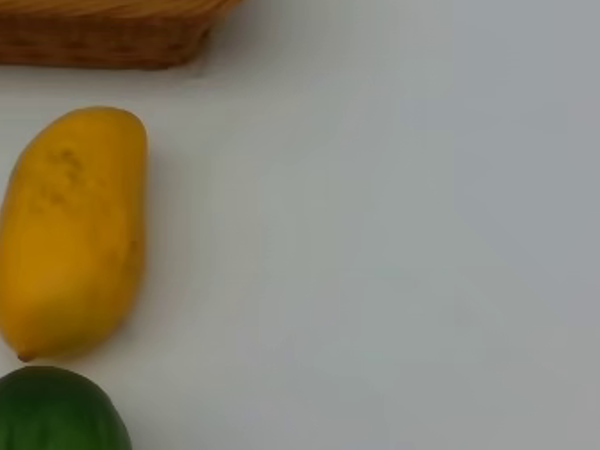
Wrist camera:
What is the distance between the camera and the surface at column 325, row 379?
~42.4 centimetres
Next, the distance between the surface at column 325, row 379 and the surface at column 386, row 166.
~11.5 centimetres
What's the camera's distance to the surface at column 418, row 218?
~47.6 centimetres
